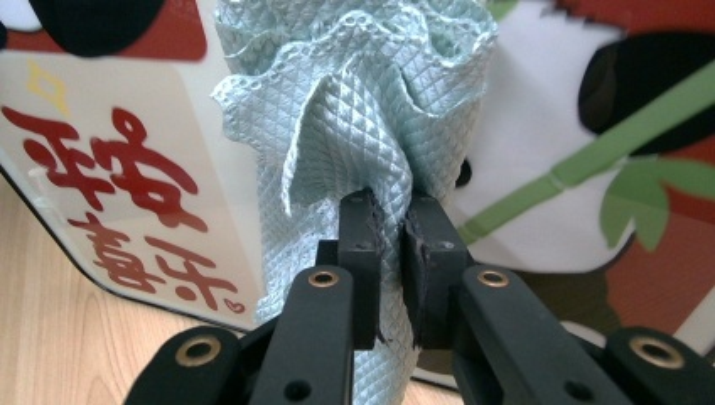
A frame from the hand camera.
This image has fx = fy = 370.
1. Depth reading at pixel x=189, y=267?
0.178 meters
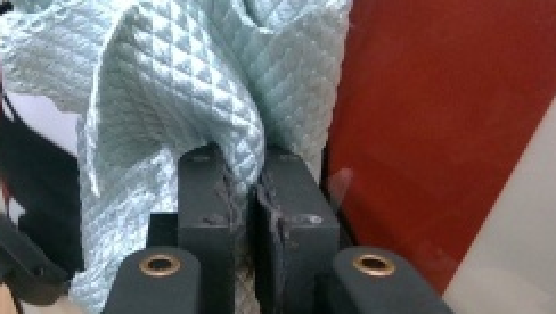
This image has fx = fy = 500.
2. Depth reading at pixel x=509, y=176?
0.097 meters
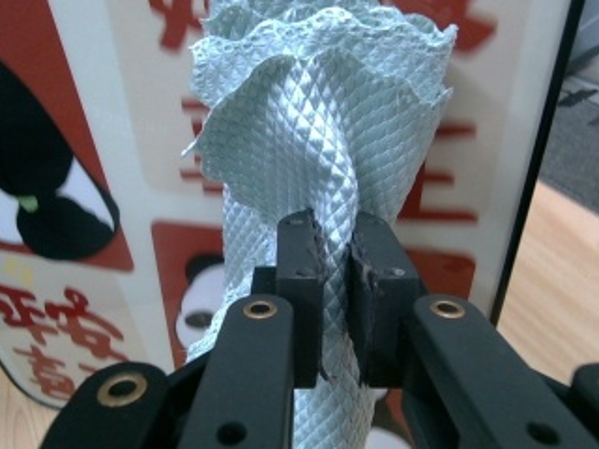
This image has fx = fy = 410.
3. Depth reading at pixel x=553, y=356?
0.273 meters
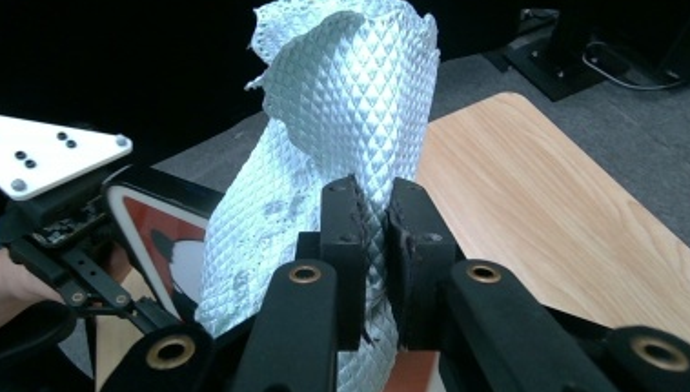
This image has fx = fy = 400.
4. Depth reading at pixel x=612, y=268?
0.385 meters
